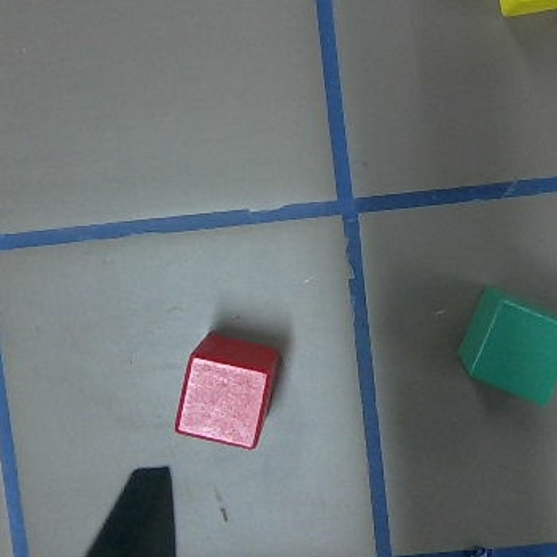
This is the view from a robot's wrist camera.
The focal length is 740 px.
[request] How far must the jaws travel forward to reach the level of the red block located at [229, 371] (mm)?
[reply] approximately 262 mm
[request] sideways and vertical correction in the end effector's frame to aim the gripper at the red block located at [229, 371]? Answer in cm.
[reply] left 7.6 cm, down 6.4 cm
